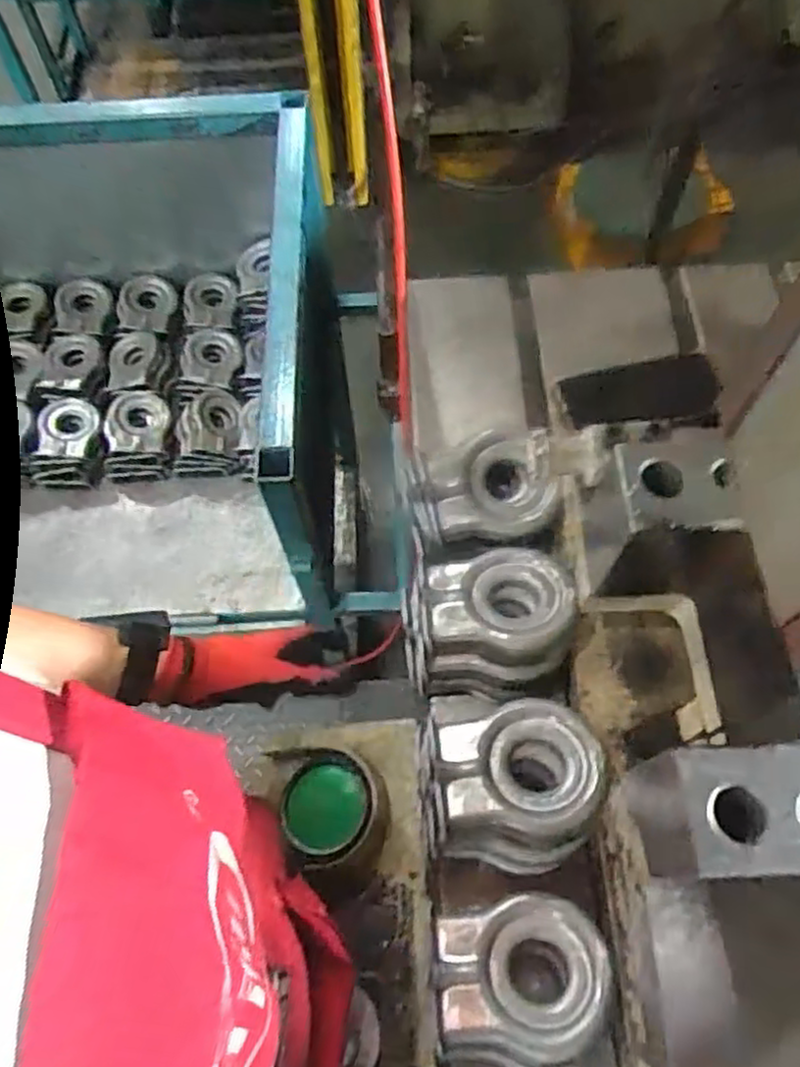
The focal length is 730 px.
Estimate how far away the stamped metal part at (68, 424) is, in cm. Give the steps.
Endpoints: (36, 428), (100, 428)
Physical size ≈ 10.0 cm
Size in pixels = 100 - 36 = 64 px
Depth = focal length * physical size / size in pixels = 730 * 10.0 / 64 = 114.1 cm
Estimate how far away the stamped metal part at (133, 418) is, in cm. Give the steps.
Endpoints: (104, 422), (171, 422)
Physical size ≈ 10.8 cm
Size in pixels = 171 - 104 = 67 px
Depth = focal length * physical size / size in pixels = 730 * 10.8 / 67 = 117.7 cm
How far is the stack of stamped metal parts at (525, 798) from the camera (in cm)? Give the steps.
Endpoints: (427, 787), (607, 787)
Physical size ≈ 13.0 cm
Size in pixels = 607 - 427 = 180 px
Depth = focal length * physical size / size in pixels = 730 * 13.0 / 180 = 52.7 cm
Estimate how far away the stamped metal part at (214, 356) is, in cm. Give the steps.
Endpoints: (179, 359), (242, 359)
Physical size ≈ 10.8 cm
Size in pixels = 242 - 179 = 63 px
Depth = focal length * physical size / size in pixels = 730 * 10.8 / 63 = 125.1 cm
